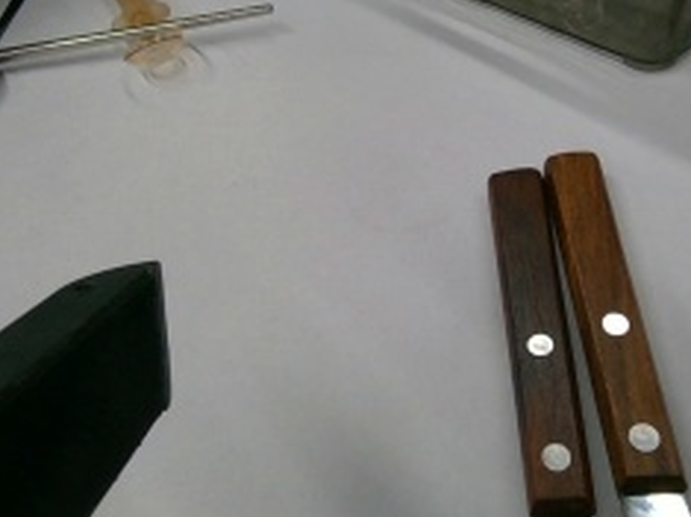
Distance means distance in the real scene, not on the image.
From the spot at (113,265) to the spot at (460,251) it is 10.8 cm.
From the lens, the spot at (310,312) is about 17.6 cm away.
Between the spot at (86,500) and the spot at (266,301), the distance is 10.6 cm.
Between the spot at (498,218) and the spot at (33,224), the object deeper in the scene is the spot at (33,224).
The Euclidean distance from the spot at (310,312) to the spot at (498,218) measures 5.7 cm.
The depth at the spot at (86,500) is 7.8 cm.
